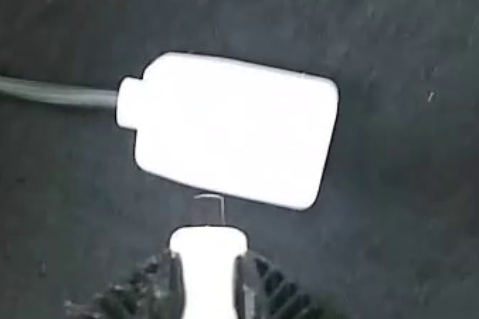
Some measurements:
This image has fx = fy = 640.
> Quick check: width of the white socket block at 230,129, in m? Tell me briefly.
Edge to edge, the white socket block at 230,129 spans 0.033 meters.
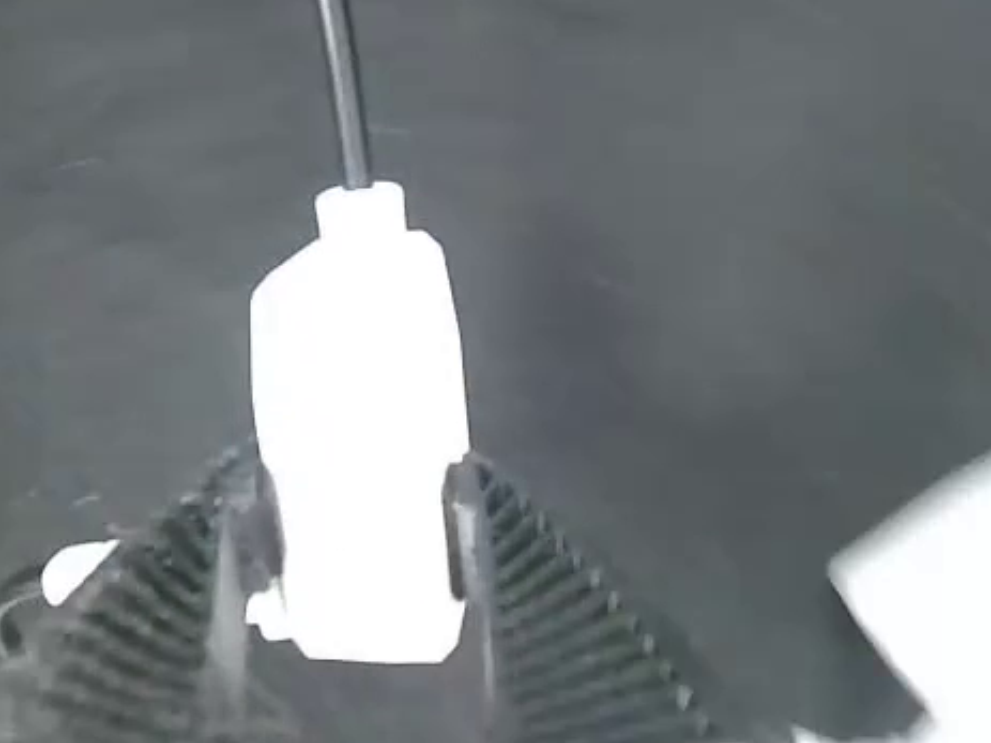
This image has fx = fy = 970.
> Quick check: width of the white two-prong plug at 360,414, in m? Tell me briefly.
Edge to edge, the white two-prong plug at 360,414 spans 0.029 meters.
